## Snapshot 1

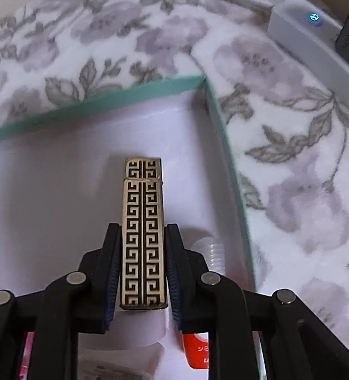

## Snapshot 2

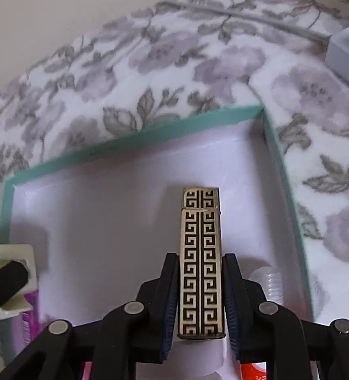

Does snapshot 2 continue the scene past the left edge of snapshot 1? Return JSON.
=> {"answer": "yes"}
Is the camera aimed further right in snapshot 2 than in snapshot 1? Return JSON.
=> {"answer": "no"}
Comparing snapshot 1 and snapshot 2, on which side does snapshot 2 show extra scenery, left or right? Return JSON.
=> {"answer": "left"}
